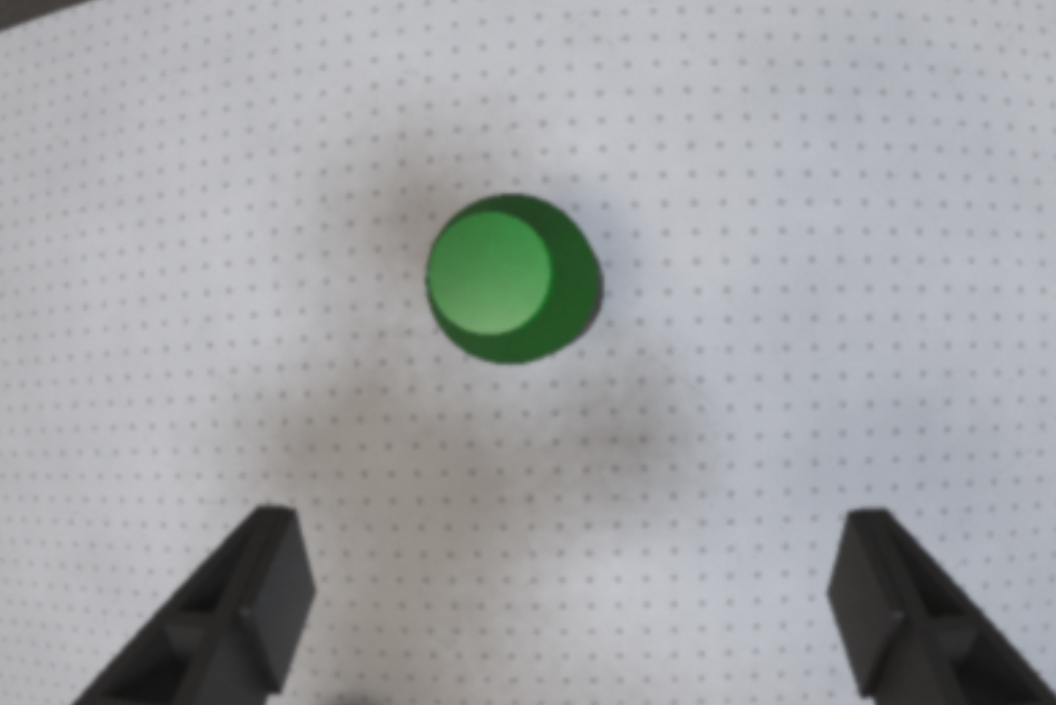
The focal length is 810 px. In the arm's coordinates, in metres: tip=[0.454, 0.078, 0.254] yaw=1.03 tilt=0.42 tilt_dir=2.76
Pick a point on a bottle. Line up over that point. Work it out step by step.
Bottle: pixel (513, 279)
Spot straight below the gripper: (610, 394)
Error right in the picture ≈ -0.021 m
Error up in the picture ≈ 0.039 m
Picture right, in the arm's axes = (cos(yaw), sin(yaw)) = (cos(1.03), sin(1.03)) = (0.515, 0.857)
Picture up, in the arm's axes = (-sin(yaw), cos(yaw)) = (-0.857, 0.515)
Move = error right × picture right + error up × picture up = -0.021 × (0.515, 0.857) + 0.039 × (-0.857, 0.515) = (-0.044, 0.002) m
Goal = tip + move = (0.454, 0.078) + (-0.044, 0.002) = (0.410, 0.080) m
Distance to move = √((-0.044)² + 0.002²) = 0.044 m
Lined up already (within 0.02 m)? 0.044 ≥ 0.02, so no
